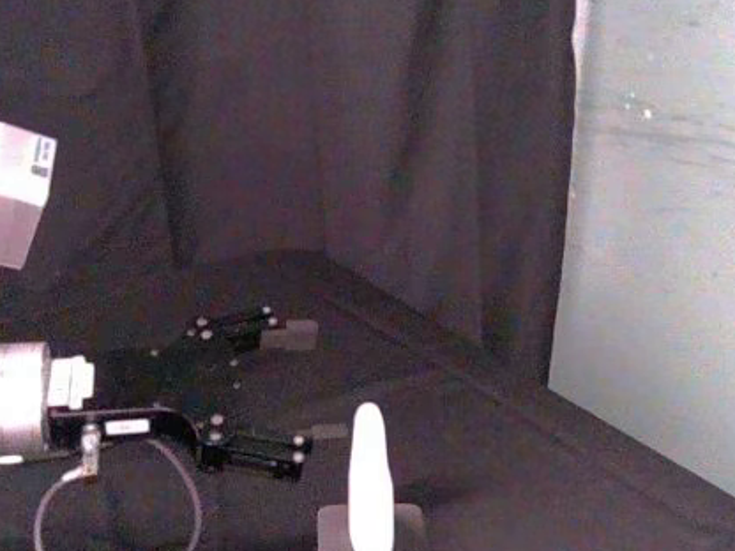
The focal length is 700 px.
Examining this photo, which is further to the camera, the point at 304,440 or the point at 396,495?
the point at 396,495

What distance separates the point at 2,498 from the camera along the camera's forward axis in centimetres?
45.7

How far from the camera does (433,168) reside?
82.1 centimetres

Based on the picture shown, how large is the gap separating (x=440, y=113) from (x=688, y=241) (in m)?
0.299

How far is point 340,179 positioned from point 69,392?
1.681 feet

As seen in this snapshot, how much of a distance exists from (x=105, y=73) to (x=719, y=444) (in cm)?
76.4

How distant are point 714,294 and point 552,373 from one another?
27.2 cm

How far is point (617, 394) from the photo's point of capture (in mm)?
893

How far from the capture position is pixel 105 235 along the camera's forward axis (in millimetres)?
726

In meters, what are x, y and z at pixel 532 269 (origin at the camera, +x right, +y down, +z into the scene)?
(0.202, -0.008, 0.869)

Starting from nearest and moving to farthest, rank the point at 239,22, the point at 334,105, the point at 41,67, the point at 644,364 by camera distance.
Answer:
1. the point at 41,67
2. the point at 239,22
3. the point at 334,105
4. the point at 644,364

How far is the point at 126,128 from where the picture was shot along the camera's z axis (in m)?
0.691

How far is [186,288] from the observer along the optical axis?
72.8 centimetres

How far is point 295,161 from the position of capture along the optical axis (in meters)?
0.785

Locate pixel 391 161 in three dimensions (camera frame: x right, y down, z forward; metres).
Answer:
(0.027, -0.132, 0.805)

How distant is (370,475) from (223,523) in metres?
0.338

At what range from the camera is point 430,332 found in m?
0.658

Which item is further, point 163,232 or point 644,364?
point 644,364

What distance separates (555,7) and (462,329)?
0.404m

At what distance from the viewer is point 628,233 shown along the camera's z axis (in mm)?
819

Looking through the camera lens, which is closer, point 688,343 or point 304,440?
point 304,440

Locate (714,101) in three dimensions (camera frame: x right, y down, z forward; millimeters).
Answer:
(341, -172, 701)

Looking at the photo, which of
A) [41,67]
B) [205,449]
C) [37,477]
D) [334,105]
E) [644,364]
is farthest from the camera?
[644,364]
